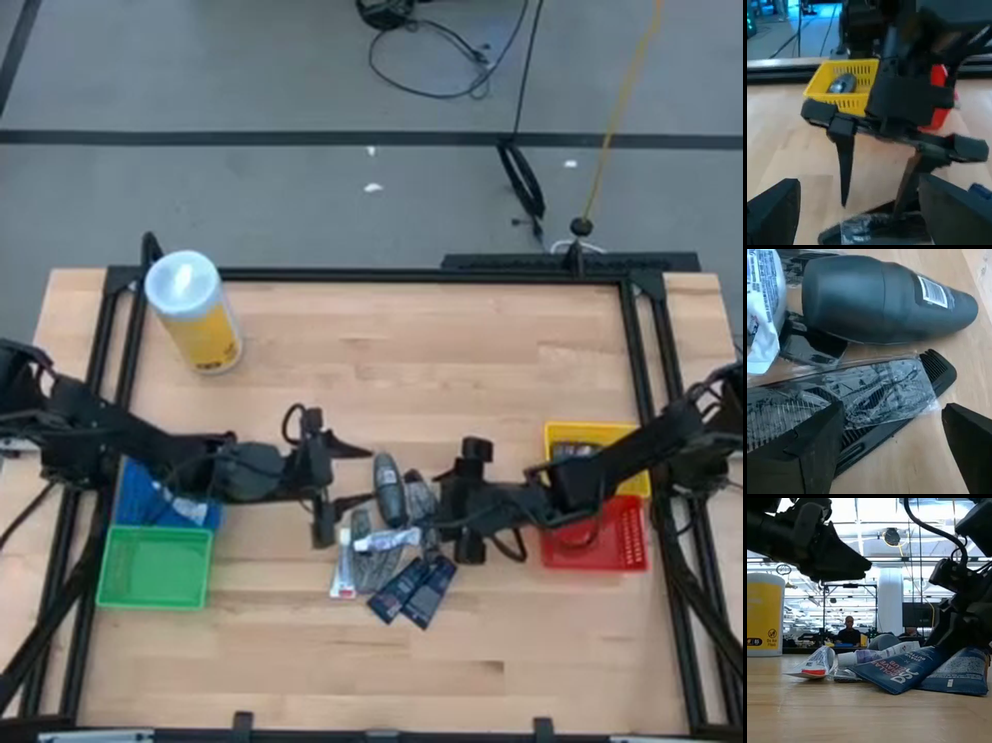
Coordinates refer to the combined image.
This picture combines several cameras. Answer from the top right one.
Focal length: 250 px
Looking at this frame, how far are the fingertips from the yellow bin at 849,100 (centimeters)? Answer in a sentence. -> Distance from the claw tips to the yellow bin at 849,100 is estimated at 27.6 cm.
